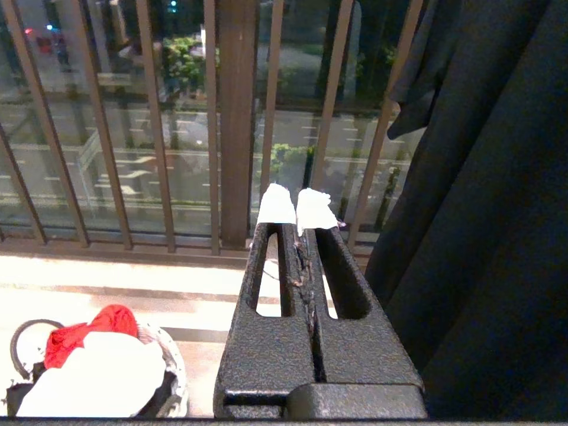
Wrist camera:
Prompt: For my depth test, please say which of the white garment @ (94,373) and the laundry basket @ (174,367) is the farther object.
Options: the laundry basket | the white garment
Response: the laundry basket

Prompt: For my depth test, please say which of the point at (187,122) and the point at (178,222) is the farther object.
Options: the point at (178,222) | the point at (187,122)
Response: the point at (178,222)

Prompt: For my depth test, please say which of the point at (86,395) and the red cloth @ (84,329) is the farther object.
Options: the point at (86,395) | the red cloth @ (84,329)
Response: the red cloth @ (84,329)

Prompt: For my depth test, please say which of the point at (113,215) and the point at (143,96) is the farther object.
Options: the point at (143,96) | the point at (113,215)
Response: the point at (113,215)

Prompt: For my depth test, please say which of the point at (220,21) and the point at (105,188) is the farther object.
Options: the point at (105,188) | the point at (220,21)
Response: the point at (105,188)

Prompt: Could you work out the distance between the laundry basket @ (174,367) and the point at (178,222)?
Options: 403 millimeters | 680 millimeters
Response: 403 millimeters

